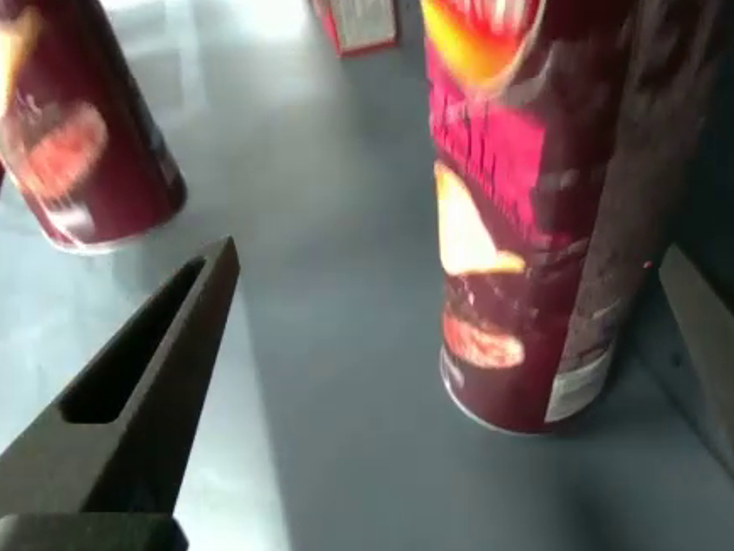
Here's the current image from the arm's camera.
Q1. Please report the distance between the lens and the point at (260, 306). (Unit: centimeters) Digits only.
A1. 29.8

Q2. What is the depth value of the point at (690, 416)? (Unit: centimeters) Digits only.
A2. 22.1

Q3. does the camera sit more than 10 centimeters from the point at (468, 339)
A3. Yes

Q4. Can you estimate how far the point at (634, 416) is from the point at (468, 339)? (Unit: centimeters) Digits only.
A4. 9.5

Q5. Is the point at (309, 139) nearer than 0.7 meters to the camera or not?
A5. Yes

